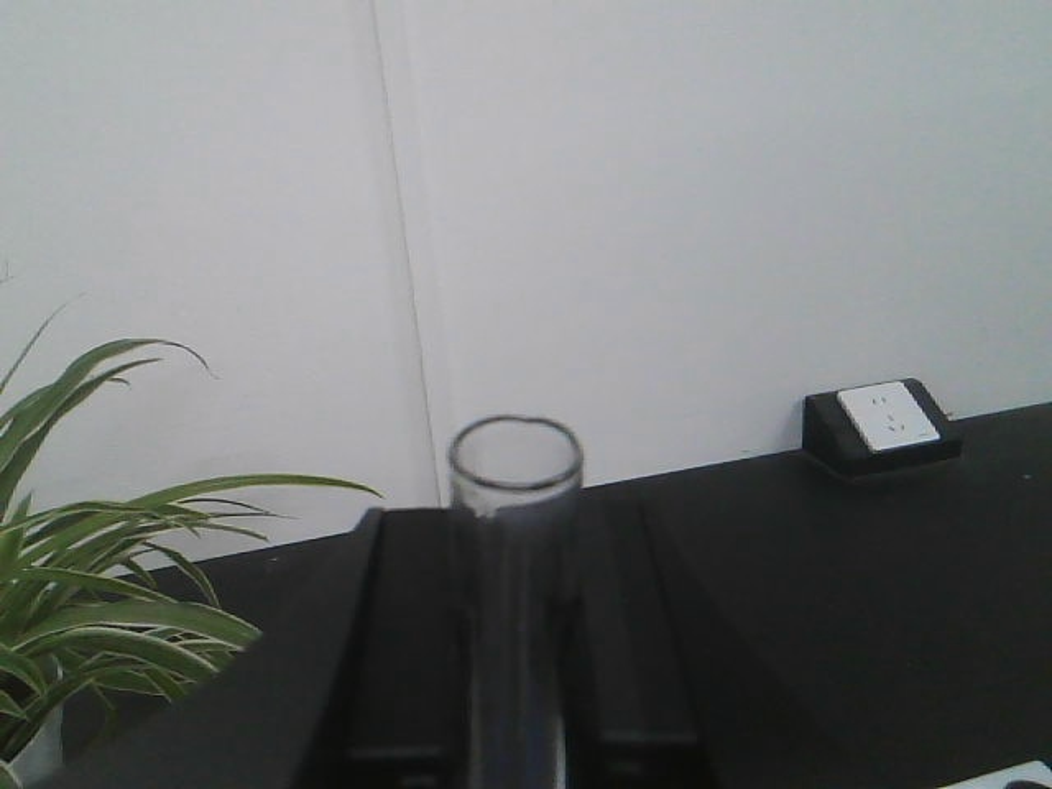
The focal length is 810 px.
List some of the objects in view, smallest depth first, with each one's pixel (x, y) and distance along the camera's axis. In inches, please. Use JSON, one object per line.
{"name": "green potted plant", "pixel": [81, 612], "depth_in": 17.7}
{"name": "white object", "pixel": [41, 756], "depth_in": 18.5}
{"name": "white object", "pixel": [886, 416], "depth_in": 37.4}

